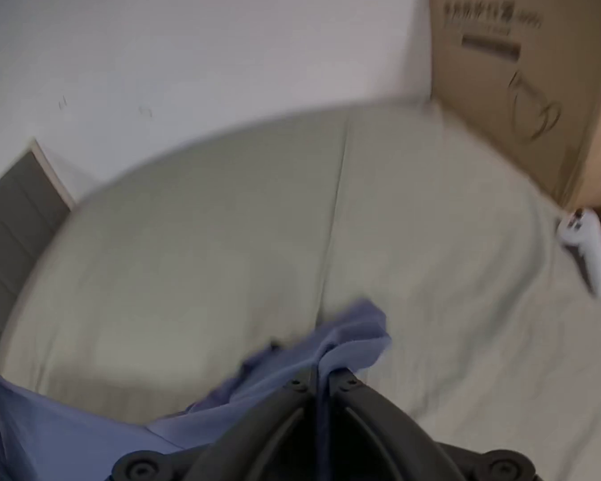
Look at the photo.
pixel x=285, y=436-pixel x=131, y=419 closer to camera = pixel x=285, y=436
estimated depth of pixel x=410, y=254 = 263 millimetres
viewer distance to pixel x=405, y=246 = 271 millimetres
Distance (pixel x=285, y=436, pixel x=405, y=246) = 252 millimetres
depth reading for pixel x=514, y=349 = 160 millimetres
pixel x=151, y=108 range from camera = 690 millimetres
